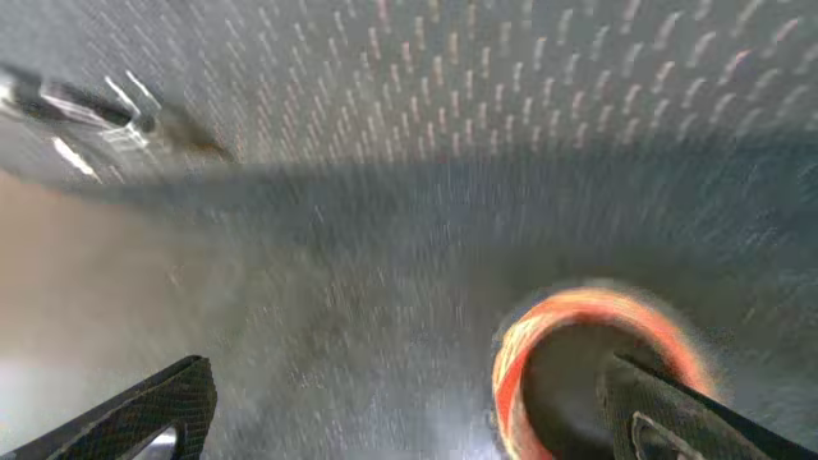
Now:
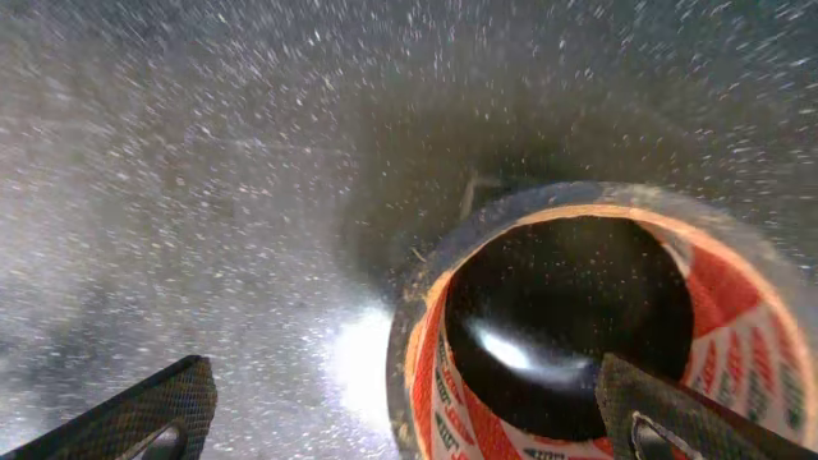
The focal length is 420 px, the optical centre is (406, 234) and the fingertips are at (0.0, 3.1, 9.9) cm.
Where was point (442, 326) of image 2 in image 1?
[519, 391]
